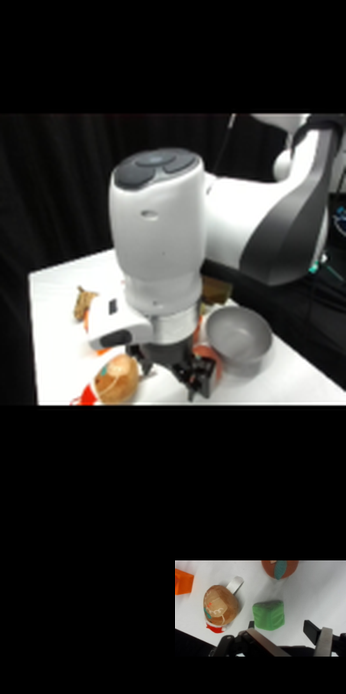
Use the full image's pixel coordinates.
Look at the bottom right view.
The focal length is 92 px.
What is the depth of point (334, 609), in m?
0.298
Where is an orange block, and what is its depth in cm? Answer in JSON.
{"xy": [183, 581], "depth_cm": 24.5}
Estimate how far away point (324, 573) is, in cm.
26.6
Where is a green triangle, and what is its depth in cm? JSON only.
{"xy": [268, 614], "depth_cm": 25.4}
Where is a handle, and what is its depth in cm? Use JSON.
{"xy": [235, 585], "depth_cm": 25.3}
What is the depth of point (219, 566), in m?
0.263
